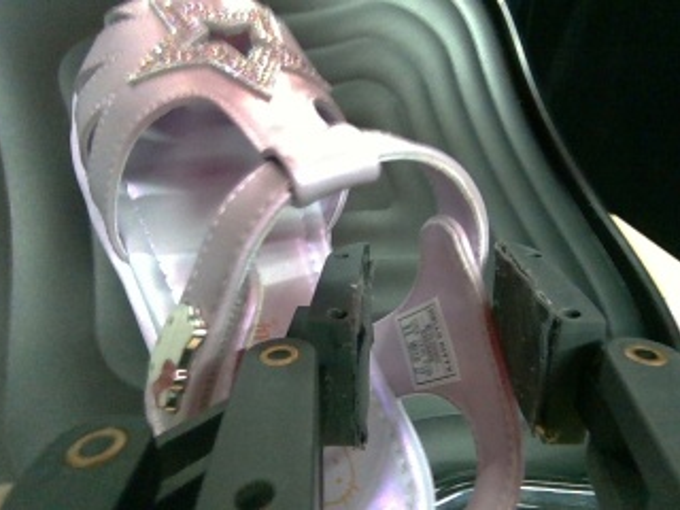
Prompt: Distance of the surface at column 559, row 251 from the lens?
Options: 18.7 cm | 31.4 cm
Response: 18.7 cm

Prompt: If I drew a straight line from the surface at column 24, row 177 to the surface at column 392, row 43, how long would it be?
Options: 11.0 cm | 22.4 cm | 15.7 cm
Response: 15.7 cm

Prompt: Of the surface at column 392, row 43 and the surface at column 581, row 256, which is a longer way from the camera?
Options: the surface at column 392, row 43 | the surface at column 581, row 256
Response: the surface at column 392, row 43

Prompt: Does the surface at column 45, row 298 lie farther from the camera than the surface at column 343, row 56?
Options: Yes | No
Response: No

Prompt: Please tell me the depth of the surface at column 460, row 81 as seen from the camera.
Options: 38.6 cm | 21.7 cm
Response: 21.7 cm

